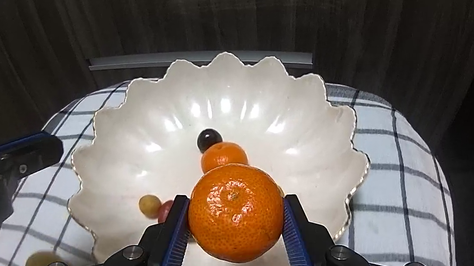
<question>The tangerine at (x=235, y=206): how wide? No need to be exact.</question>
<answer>40mm</answer>
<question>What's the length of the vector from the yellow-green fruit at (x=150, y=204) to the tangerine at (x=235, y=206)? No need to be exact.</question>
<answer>173mm</answer>
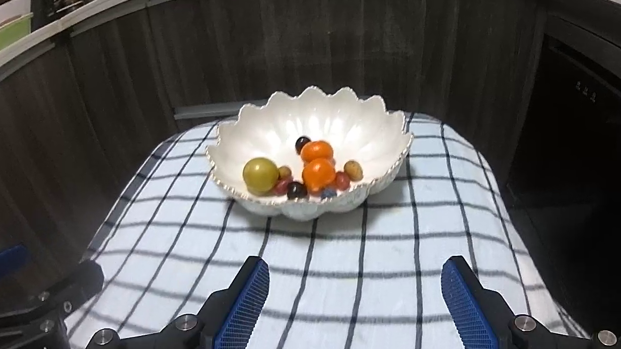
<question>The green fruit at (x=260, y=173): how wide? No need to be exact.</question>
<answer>47mm</answer>
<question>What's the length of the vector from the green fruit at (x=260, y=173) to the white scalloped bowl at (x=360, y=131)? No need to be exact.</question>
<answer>188mm</answer>
